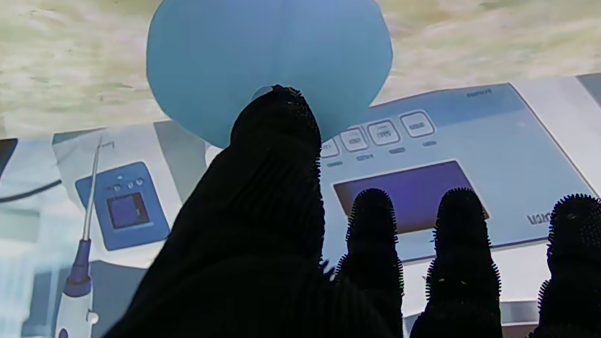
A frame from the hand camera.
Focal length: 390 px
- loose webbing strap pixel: loose webbing strap not found
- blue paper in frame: Y
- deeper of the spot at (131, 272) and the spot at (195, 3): spot at (131, 272)
